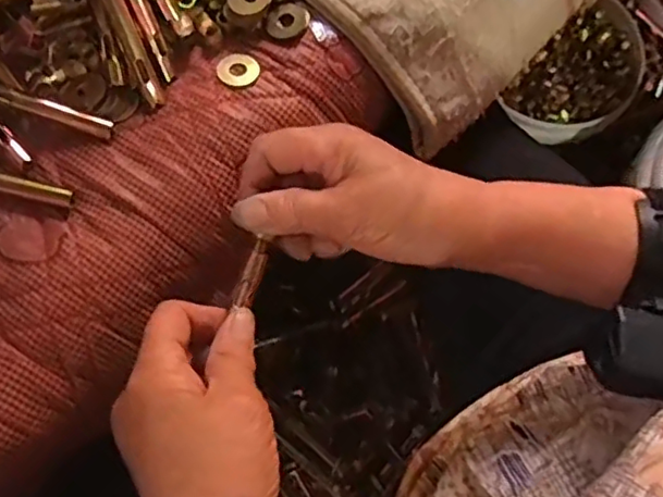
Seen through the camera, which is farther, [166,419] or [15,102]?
[15,102]

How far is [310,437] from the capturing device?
1.953ft

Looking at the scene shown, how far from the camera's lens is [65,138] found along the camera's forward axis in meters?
0.354

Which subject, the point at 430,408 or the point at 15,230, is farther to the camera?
the point at 430,408

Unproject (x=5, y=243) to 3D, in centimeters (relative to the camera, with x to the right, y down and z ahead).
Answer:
(-17.3, -0.3, 32.9)

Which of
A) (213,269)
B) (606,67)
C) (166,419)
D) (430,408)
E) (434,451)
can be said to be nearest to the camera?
(166,419)

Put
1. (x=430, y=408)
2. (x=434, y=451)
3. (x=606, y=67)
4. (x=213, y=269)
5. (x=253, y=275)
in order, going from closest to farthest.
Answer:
(x=253, y=275) → (x=213, y=269) → (x=434, y=451) → (x=430, y=408) → (x=606, y=67)

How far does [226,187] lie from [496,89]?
0.194 meters

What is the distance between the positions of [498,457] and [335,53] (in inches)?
9.41

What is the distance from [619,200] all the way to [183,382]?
0.213 meters

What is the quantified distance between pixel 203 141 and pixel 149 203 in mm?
46

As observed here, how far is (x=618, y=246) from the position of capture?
0.304 meters

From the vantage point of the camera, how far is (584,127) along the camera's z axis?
72.9 centimetres

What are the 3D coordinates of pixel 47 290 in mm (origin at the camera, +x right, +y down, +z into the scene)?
(-148, 22, 326)

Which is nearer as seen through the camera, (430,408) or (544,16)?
(544,16)

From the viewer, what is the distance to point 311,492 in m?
0.596

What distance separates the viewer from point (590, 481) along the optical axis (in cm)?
33.4

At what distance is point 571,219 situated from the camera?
304mm

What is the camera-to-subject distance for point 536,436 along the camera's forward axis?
0.362 meters

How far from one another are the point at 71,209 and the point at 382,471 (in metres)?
0.418

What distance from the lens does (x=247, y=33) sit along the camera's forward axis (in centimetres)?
37.8

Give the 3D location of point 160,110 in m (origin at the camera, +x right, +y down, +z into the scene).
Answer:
(-0.099, -0.080, 0.361)

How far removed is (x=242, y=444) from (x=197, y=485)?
24 mm
